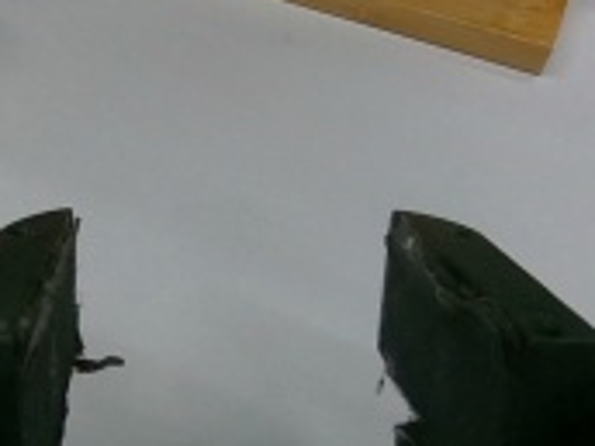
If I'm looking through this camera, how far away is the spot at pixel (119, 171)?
18.5 cm.

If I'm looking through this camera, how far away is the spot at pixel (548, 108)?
21.9 cm.

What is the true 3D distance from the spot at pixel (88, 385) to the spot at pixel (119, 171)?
6.0 cm.

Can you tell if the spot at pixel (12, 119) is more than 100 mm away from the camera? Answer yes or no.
Yes.

